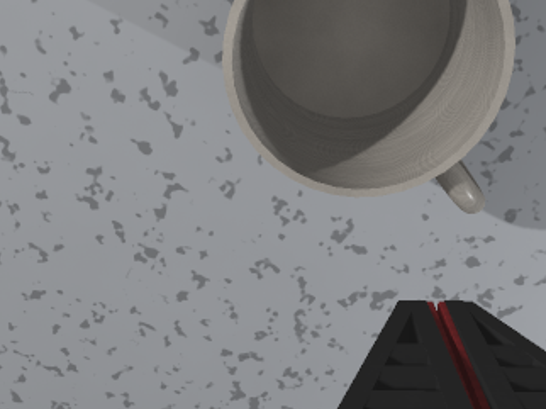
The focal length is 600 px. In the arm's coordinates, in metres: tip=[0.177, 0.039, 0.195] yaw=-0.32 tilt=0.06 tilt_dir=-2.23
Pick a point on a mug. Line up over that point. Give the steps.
Mug: at (370, 53)
Spot straight below the gripper: (356, 73)
Error right in the image ≈ 0.005 m
Error up in the image ≈ 0.009 m
Image right, in the arm's axes = (cos(yaw), sin(yaw)) = (cos(-0.32), sin(-0.32)) = (0.949, -0.315)
Image up, in the arm's axes = (-sin(yaw), cos(yaw)) = (0.315, 0.949)
Move = error right × image right + error up × image up = 0.005 × (0.949, -0.315) + 0.009 × (0.315, 0.949) = (0.008, 0.007) m
Goal = tip + move = (0.177, 0.039) + (0.008, 0.007) = (0.185, 0.046) m
Length of the move = √(0.008² + 0.007²) = 0.011 m
Lined up before moving (within 0.02 m)? 0.011 < 0.02, so yes
